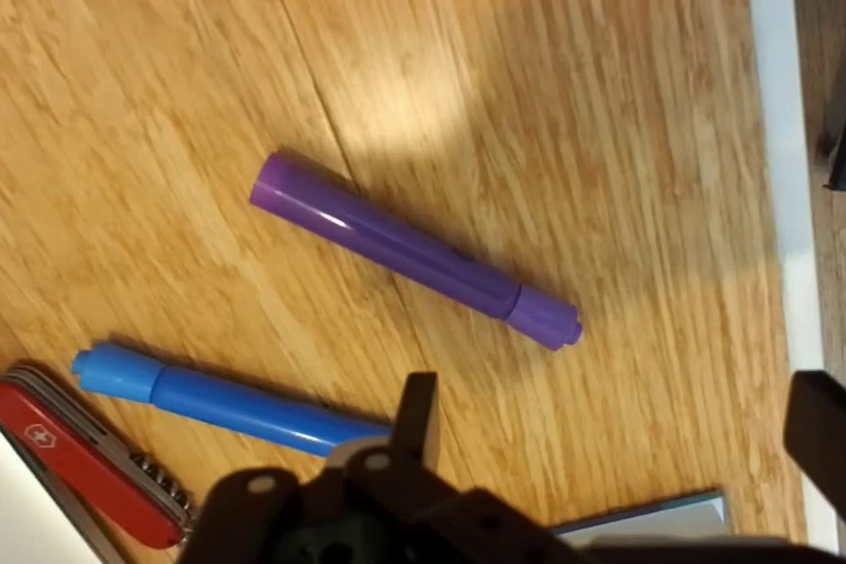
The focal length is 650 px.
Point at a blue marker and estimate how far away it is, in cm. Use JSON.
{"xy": [231, 405], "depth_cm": 24.2}
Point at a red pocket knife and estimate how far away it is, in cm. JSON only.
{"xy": [86, 458], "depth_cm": 23.9}
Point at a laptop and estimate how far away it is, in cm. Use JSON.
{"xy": [0, 521], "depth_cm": 25.0}
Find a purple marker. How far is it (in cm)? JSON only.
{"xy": [398, 242], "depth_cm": 22.1}
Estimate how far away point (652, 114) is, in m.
0.221
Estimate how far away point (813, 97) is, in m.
0.948
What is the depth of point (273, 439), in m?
0.249
